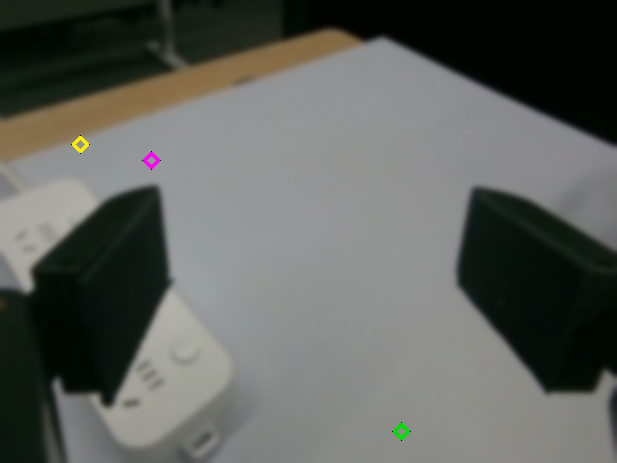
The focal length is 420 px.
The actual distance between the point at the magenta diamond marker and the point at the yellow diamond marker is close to 7.4 cm.
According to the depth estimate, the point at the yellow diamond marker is 38.4 cm from the camera.
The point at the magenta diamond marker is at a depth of 38.0 cm.
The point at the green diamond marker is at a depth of 24.5 cm.
